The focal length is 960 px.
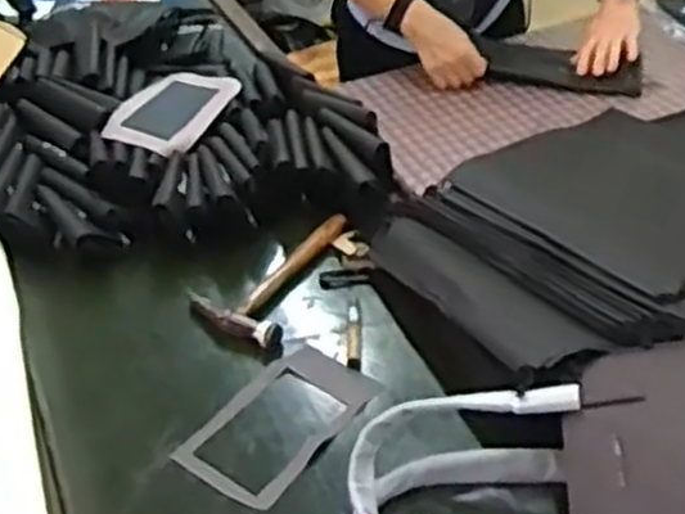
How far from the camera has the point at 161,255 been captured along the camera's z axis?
1.18 metres

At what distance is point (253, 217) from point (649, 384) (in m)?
0.54

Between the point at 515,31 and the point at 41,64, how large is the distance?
77.7 centimetres

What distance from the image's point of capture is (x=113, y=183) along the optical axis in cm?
121.1

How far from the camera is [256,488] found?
0.92 m

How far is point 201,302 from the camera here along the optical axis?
1.10 meters

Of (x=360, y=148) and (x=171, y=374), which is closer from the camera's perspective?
(x=171, y=374)

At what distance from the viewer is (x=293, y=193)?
1214 millimetres

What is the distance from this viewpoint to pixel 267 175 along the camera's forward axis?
120.6 centimetres

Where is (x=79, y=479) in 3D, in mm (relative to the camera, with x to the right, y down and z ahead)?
(-256, 216, 932)

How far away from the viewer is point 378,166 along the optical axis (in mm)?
1241

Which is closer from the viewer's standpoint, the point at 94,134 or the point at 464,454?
the point at 464,454

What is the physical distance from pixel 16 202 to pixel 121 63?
32.0 cm

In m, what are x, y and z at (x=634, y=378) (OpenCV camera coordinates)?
(0.253, 0.105, 0.850)

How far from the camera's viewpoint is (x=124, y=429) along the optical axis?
3.212 feet

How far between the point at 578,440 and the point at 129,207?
0.63 meters

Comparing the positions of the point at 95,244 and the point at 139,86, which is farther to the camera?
the point at 139,86

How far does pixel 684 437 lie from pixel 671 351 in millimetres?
102

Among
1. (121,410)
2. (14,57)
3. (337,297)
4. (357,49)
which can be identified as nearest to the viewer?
(121,410)

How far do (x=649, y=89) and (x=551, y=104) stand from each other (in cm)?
14.2

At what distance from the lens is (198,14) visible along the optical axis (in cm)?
163.5

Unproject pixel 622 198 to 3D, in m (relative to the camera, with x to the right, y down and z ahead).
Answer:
(0.332, -0.070, 1.150)

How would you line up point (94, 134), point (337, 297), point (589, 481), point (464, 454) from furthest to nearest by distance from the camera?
1. point (94, 134)
2. point (337, 297)
3. point (464, 454)
4. point (589, 481)
